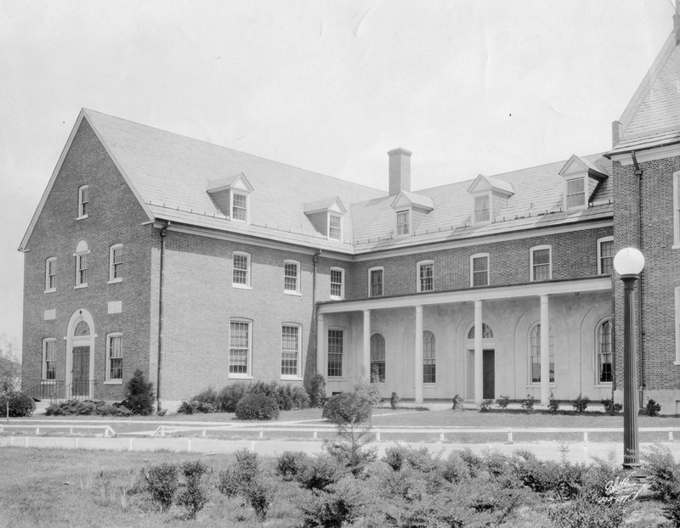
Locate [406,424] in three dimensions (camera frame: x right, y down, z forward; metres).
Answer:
(2.07, 4.97, 24.84)

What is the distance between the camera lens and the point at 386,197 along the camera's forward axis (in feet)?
147

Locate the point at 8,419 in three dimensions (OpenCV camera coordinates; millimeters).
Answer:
(-11751, 5522, 28359)

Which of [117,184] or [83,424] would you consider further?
[117,184]

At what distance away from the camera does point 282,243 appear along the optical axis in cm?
3756

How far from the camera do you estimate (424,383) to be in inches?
1515

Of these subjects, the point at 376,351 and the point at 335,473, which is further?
the point at 376,351

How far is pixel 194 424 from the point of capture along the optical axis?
26156mm

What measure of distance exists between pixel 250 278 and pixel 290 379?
525 centimetres

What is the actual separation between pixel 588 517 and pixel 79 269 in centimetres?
3264

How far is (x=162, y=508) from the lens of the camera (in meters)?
10.9

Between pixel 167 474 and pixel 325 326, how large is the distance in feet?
95.0

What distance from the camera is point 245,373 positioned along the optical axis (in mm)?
35875

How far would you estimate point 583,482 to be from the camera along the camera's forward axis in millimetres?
10359

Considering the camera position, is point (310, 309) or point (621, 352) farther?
point (310, 309)

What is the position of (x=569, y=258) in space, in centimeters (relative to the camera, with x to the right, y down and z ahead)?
(952, -23, 3316)

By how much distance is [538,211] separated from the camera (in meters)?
34.9

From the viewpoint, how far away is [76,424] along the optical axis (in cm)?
2588

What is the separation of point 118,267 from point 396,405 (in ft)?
44.7

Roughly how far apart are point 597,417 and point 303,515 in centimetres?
1843

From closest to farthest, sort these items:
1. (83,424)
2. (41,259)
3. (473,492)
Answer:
(473,492)
(83,424)
(41,259)

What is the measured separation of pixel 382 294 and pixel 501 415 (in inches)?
557

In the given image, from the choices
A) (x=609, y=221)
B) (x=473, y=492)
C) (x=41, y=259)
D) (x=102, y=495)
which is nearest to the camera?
(x=473, y=492)
